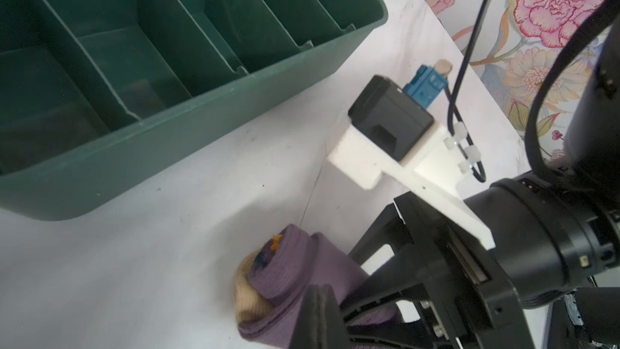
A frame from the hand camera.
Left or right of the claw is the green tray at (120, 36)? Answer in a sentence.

In this image, the green tray at (120, 36) sits on the gripper's left.

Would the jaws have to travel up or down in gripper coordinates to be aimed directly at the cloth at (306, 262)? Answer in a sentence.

In the gripper's own frame, pointing straight at the cloth at (306, 262) requires the gripper to move down.

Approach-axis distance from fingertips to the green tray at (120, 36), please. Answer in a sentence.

Depth-wise, along the approach, the green tray at (120, 36) lies in front of the fingers by 5.9 inches.

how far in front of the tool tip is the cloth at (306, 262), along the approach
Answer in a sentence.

The forward distance from the fingertips along the tool axis to the cloth at (306, 262) is 1.8 inches.

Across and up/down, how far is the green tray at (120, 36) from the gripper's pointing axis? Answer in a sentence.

The alignment correction needed for the green tray at (120, 36) in gripper coordinates is 5.9 inches to the left and 3.1 inches up.

